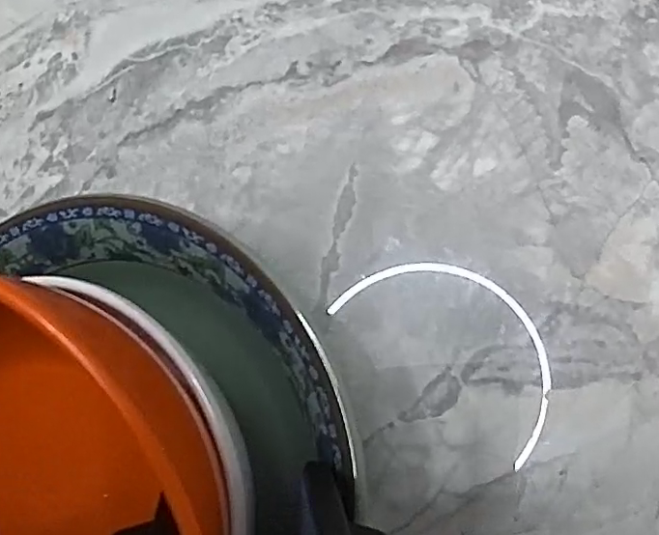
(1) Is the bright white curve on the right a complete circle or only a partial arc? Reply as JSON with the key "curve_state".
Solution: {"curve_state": "partial arc"}
(2) which one is more distant point [405, 206] or point [42, 358]
Use a full sentence.
Solution: When point [405, 206] and point [42, 358] are compared by camera distance, the farther is point [405, 206].
(3) closer one? point [490, 103] / point [9, 42]
Use a full sentence.
Solution: In the depth comparison of point [490, 103] and point [9, 42], the closer one is point [490, 103].
(4) From the camera's viewpoint, is the blue patterned plate at [149, 231] closer in than point [581, 234]? Answer yes or no.
Solution: yes
(5) How far does the green bowl at [236, 346] lie from the point of view of this shot? [cm] Use a full sentence.
Solution: The green bowl at [236, 346] appears at a camera distance of 13.3 cm.
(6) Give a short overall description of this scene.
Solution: A dish with a green middle and a blue patterned rim sits at the lower left on a grey veined surface, with an orange, white-edged item on it. A bright white curve shines on the surface to the right, and dark parts that look like a gripper show at the bottom edge.
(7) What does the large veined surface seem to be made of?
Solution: Marble or marble-look stone
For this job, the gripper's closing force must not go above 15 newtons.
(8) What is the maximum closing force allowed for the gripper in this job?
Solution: 15 newtons
